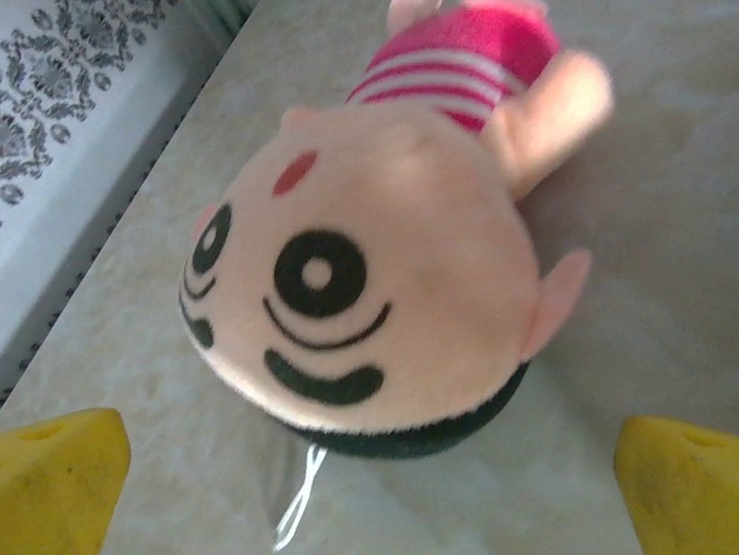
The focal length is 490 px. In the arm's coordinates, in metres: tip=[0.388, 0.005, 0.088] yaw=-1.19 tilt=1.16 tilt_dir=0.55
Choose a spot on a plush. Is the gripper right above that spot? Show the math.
Plush: at (375, 281)
Spot straight below the gripper: (459, 516)
Offset right in the picture ≈ 0.003 m
Offset up in the picture ≈ 0.030 m
Picture right, in the arm's axes = (cos(yaw), sin(yaw)) = (cos(-1.19), sin(-1.19)) = (0.372, -0.928)
Picture up, in the arm's axes = (-sin(yaw), cos(yaw)) = (0.928, 0.372)
Move = offset right × picture right + offset up × picture up = 0.003 × (0.372, -0.928) + 0.030 × (0.928, 0.372) = (0.029, 0.008) m
Goal = tip + move = (0.388, 0.005) + (0.029, 0.008) = (0.417, 0.013) m
Length of the move = √(0.029² + 0.008²) = 0.030 m
Lined up (within 0.02 m)? 0.030 ≥ 0.02, so no
